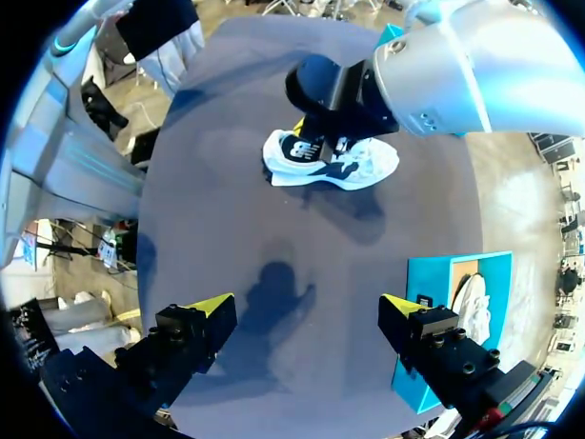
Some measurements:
Between the shoe at (367,164) and the spot at pixel (252,69), the nearer to the camera turns out to be the shoe at (367,164).
The distance of the spot at pixel (283,284) from the shoe at (367,164) is about eleven inches.
From the viewpoint of this photo, the spot at pixel (330,354) is fourteen inches away.
Seen from the camera, the spot at pixel (383,382) lies at a depth of fourteen inches.
The spot at pixel (283,284) lies at roughly fifteen inches from the camera.
The distance from the camera to the spot at pixel (406,125) is five inches.
The distance of the spot at pixel (330,354) from the spot at pixel (406,125) is about seventeen inches.
